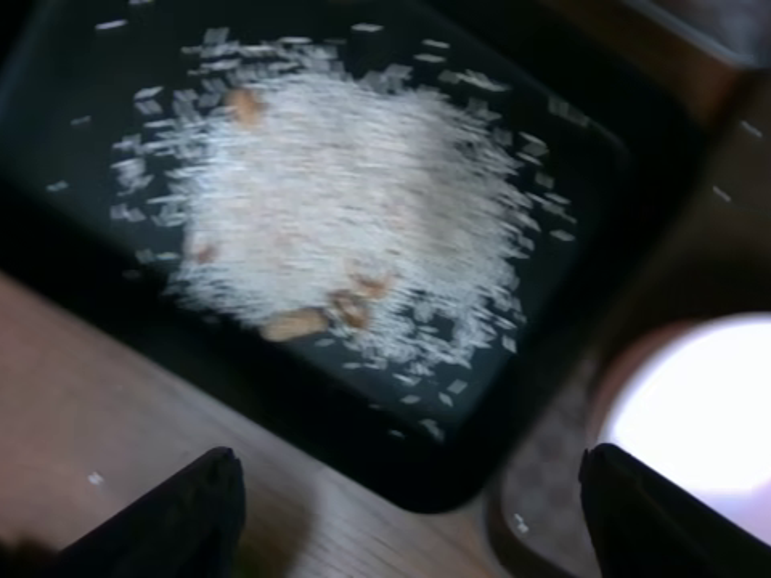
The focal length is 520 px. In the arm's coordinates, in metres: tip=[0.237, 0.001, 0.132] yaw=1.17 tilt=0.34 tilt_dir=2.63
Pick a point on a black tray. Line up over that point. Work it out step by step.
Black tray: at (74, 71)
Where the gripper would land: (394, 327)
Offset right in the image ≈ -0.135 m
Offset up in the image ≈ 0.109 m
Image right, in the arm's axes = (cos(yaw), sin(yaw)) = (cos(1.17), sin(1.17)) = (0.390, 0.921)
Image up, in the arm's axes = (-sin(yaw), cos(yaw)) = (-0.921, 0.390)
Move = offset right · image right + offset up · image up = -0.135 · (0.390, 0.921) + 0.109 · (-0.921, 0.390) = (-0.153, -0.082) m
Target = tip + move = (0.237, 0.001) + (-0.153, -0.082) = (0.084, -0.081) m
Distance to move = √((-0.153)² + (-0.082)²) = 0.174 m
Lined up before the move (within 0.02 m)? 0.174 ≥ 0.02, so no
